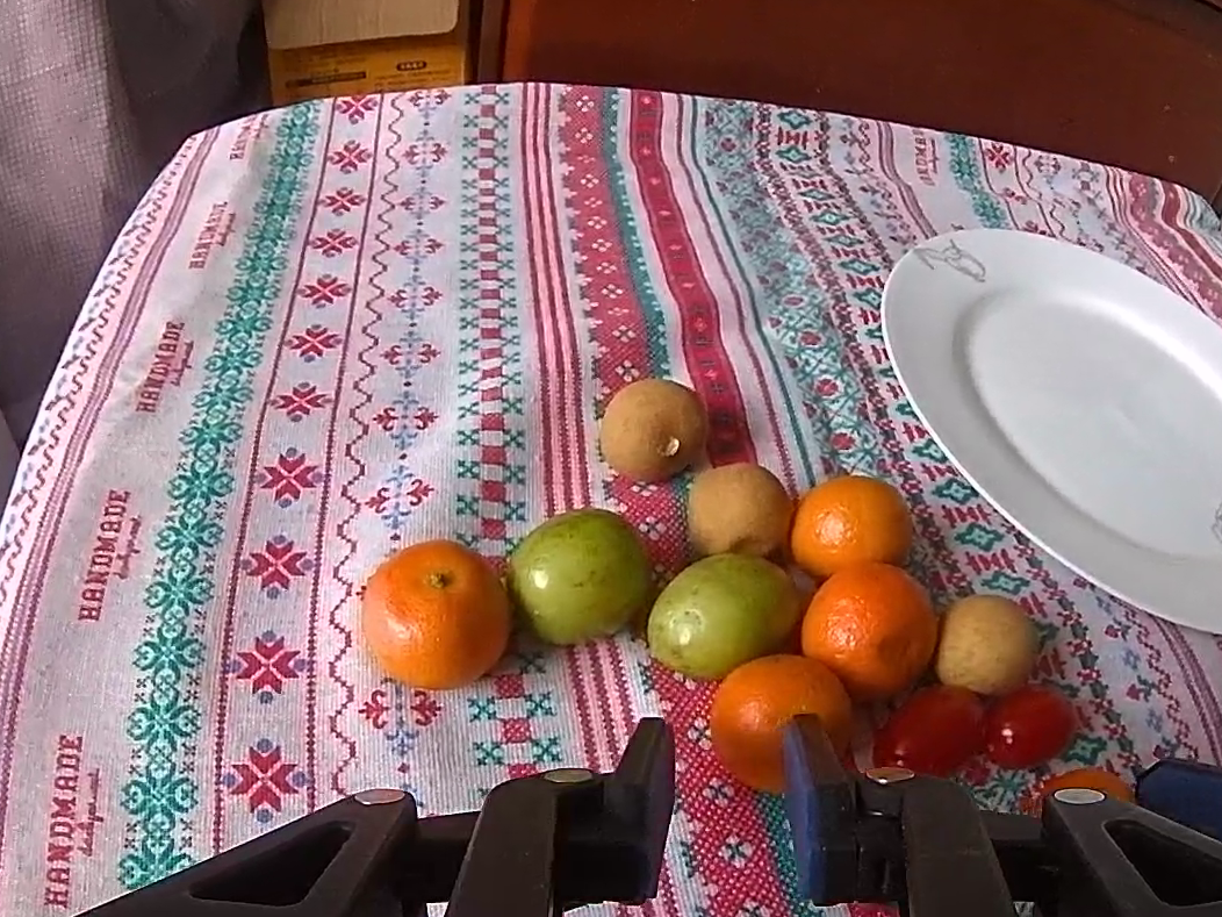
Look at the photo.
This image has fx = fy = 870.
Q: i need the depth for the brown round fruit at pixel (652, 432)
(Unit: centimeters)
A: 22.7 centimeters
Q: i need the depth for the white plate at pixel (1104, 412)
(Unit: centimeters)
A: 30.4 centimeters
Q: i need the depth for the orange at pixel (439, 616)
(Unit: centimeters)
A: 17.3 centimeters
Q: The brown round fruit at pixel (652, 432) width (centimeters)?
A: 2.9 centimeters
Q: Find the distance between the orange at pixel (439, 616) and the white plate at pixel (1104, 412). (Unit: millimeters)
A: 247 millimeters
